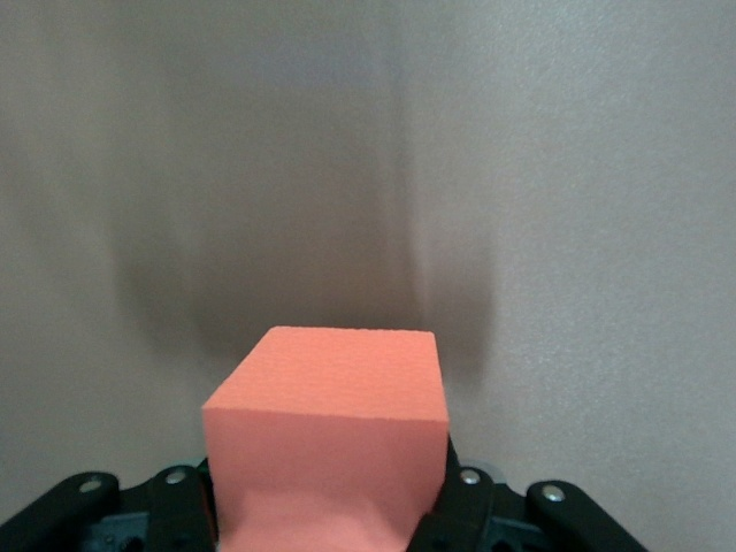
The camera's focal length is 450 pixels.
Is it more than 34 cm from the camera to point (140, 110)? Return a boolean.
False
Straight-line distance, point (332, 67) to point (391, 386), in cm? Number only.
11.4
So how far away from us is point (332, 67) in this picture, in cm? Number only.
15.9
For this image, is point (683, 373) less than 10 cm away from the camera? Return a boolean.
False
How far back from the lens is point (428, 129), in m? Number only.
0.157
